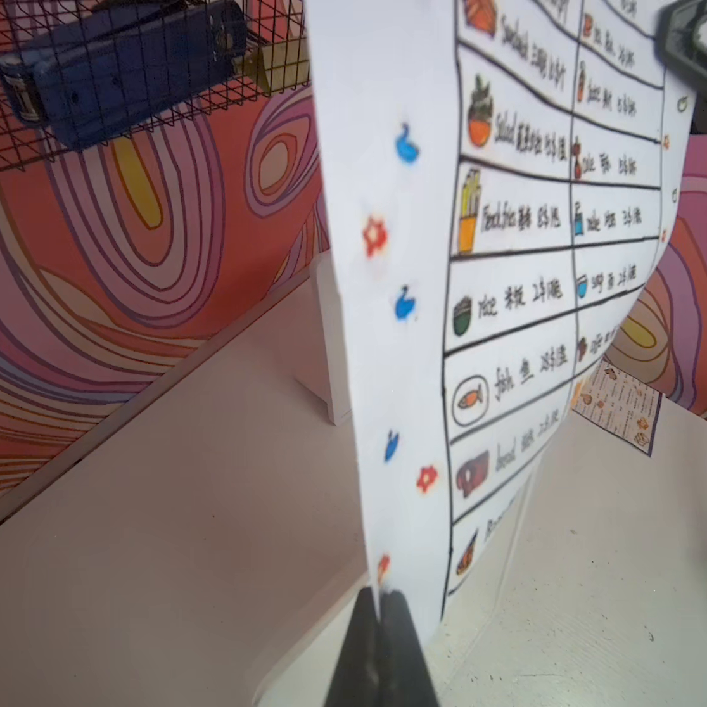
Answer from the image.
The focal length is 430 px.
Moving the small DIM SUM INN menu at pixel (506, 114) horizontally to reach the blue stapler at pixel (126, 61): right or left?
Left
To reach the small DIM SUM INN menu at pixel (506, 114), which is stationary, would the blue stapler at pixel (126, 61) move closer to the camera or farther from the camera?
Closer
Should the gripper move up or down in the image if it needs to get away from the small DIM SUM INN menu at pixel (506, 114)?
Down
